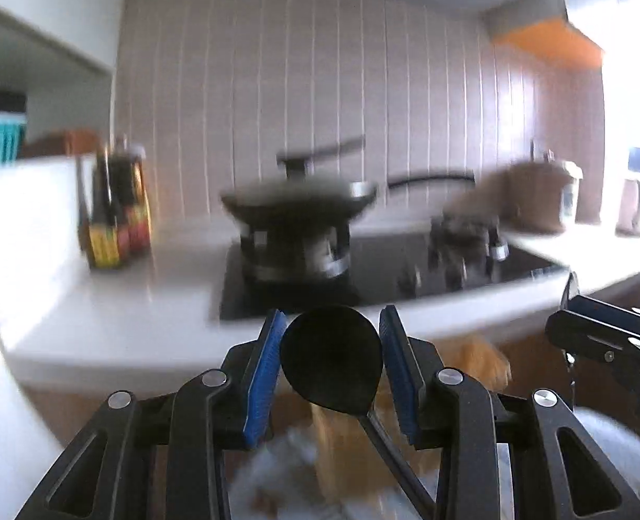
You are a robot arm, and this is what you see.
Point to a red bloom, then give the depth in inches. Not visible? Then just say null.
null
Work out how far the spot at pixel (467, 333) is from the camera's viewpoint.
16.0 in.
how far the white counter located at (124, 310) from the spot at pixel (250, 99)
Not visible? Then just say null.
24.8 in.
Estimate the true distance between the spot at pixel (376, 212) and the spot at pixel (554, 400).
36.4 in.
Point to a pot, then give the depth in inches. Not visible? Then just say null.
(538, 200), 33.8 in
